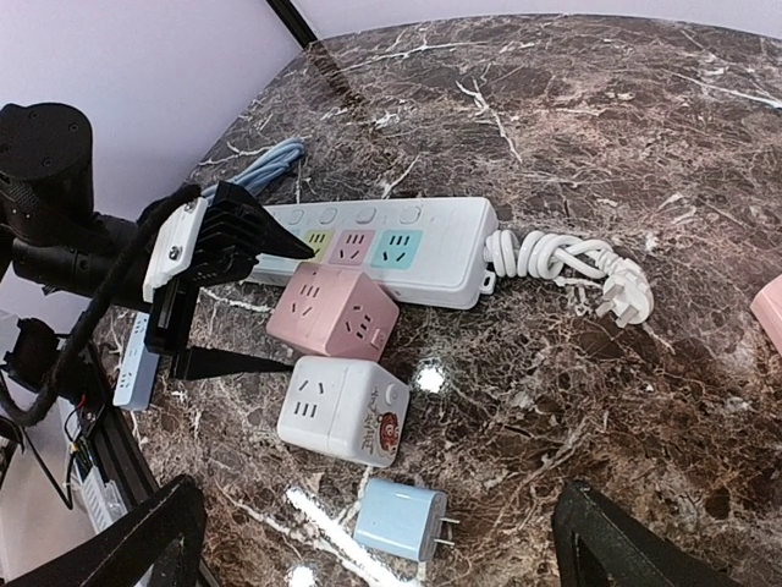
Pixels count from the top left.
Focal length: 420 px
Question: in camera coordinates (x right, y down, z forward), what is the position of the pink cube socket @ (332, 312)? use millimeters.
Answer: -29, 11, 261

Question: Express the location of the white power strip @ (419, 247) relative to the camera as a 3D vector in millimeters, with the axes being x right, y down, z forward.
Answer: 28, -33, 292

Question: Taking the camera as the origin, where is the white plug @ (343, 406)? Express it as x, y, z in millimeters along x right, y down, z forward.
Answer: -19, 61, 223

